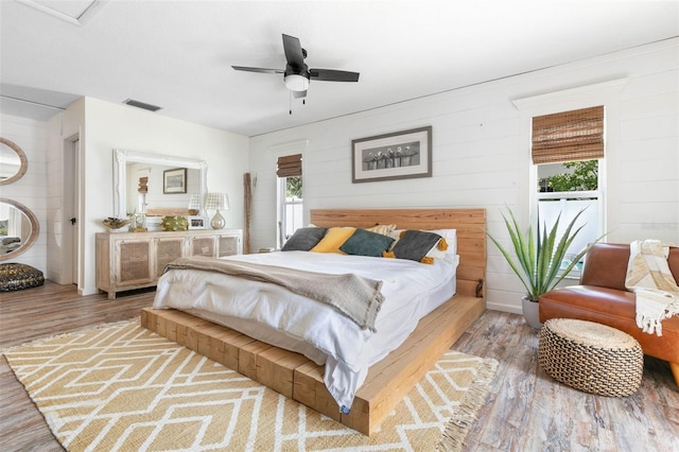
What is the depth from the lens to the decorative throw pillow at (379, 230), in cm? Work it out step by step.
Edges: (367, 230), (395, 229)
Real span across the view ≈ 34.4 cm
Span in pixels = sqrt((395 - 367)^2 + (230 - 229)^2) = 28 px
Focal length ≈ 320 px
Distance from the camera = focal length * real span / span in pixels = 320 * 34.4 / 28 = 393.1 cm
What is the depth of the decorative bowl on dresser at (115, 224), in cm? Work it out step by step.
Edges: (101, 221), (128, 223)
Real span across the view ≈ 35.1 cm
Span in pixels = sqrt((128 - 101)^2 + (223 - 221)^2) = 27 px
Distance from the camera = focal length * real span / span in pixels = 320 * 35.1 / 27 = 416.0 cm
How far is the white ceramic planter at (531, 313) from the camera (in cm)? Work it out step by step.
Edges: (526, 297), (531, 327)
Real span across the view ≈ 27.9 cm
Span in pixels = sqrt((531 - 526)^2 + (327 - 297)^2) = 30 px
Distance from the camera = focal length * real span / span in pixels = 320 * 27.9 / 30 = 297.6 cm
